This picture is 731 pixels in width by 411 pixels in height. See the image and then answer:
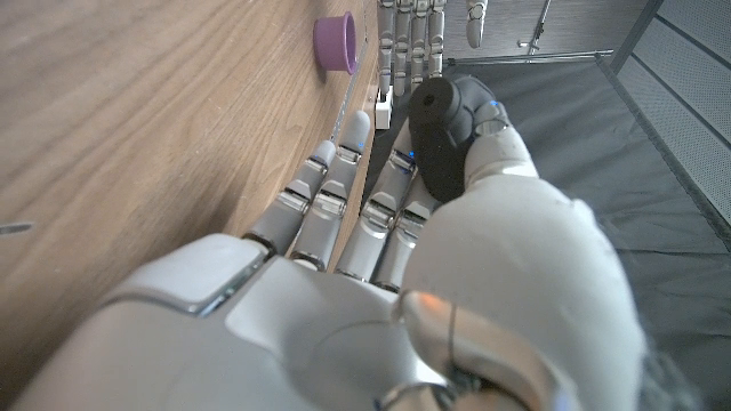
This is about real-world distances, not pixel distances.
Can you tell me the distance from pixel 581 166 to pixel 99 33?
0.92 m

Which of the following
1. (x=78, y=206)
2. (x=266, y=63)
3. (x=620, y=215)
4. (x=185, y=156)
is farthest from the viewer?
(x=620, y=215)

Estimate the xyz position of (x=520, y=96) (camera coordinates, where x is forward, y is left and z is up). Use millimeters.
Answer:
(889, -526, 382)

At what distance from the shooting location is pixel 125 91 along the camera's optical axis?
0.364 ft

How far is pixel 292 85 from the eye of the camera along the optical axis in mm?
262

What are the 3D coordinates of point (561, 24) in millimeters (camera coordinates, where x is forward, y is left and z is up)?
(1579, -1191, 1093)

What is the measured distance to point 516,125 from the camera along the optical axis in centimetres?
80.7

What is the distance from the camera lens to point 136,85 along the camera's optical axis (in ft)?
0.38

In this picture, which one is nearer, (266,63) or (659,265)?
(266,63)

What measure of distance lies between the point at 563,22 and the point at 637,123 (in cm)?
121.4

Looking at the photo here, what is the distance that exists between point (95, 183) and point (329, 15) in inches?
14.17

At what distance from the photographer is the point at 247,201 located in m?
0.20

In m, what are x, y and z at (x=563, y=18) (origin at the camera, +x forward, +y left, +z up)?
(1.560, -1.191, 1.113)

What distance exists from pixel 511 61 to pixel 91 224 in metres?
1.26

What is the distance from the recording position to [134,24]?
4.43 inches

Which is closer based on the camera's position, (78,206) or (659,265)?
(78,206)

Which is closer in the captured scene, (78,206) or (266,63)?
(78,206)

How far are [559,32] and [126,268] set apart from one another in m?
2.26

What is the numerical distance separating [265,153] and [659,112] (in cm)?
222.0

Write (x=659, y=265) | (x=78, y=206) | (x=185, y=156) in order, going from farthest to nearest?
(x=659, y=265) > (x=185, y=156) > (x=78, y=206)

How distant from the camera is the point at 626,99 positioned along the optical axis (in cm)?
84.8

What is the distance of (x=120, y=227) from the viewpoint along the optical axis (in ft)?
0.37

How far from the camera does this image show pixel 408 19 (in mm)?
317
